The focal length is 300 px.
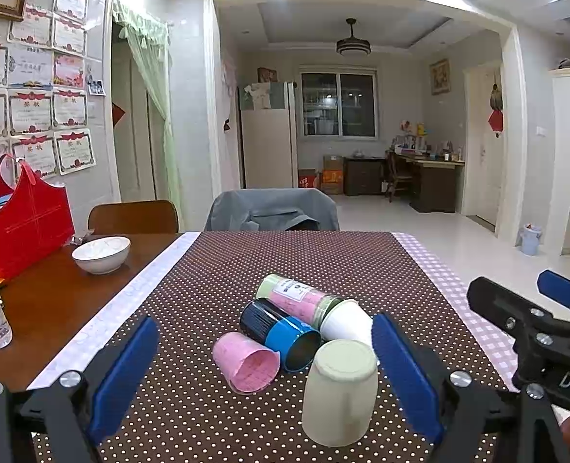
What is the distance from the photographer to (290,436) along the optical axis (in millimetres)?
269

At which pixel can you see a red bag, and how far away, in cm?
(19, 228), 64.3 cm

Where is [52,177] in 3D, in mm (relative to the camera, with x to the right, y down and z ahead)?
(-1010, -245, 1002)

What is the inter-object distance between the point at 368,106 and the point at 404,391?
5526 mm

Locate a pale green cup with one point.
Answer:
[340,392]

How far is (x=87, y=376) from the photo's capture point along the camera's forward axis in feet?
0.21

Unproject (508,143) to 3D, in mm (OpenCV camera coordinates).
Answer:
(2479, -971, 2497)

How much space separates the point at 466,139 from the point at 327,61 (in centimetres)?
271.6

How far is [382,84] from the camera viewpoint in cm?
470.1

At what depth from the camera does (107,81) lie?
1.36m

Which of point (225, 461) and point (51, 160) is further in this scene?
point (51, 160)

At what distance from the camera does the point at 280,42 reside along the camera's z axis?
14.100ft

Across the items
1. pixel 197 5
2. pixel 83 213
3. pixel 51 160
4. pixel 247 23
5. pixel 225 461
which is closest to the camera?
pixel 225 461

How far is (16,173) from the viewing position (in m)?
0.77

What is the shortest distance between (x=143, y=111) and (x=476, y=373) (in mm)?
2666

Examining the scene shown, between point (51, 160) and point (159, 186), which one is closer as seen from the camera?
point (51, 160)

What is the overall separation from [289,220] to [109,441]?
0.98m

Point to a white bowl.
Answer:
(101, 254)

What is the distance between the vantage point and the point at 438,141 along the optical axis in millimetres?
4301

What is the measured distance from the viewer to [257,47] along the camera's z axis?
417.2cm
